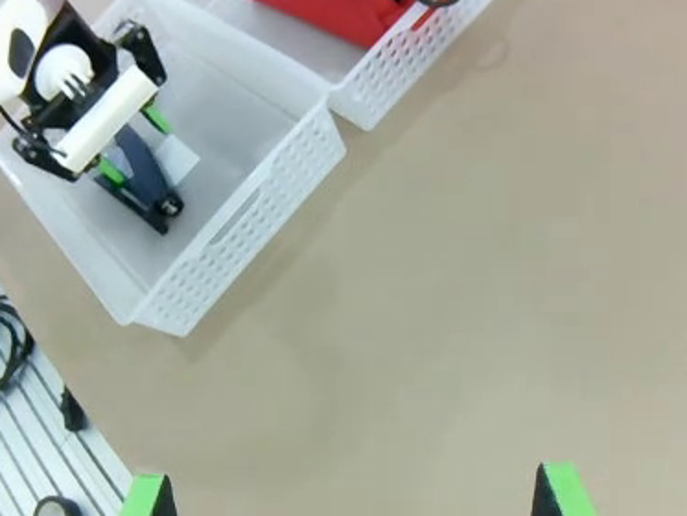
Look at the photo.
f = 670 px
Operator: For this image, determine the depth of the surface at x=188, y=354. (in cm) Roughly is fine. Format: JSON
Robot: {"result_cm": 49}
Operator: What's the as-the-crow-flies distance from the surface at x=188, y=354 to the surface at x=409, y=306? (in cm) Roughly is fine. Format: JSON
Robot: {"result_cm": 17}
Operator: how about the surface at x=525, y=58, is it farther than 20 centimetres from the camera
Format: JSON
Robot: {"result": true}
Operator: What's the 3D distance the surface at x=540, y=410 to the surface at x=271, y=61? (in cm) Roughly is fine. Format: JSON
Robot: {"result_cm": 31}
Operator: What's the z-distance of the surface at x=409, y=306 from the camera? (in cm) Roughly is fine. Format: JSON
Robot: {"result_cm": 45}
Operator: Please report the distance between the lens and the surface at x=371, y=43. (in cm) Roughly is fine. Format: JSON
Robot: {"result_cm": 53}
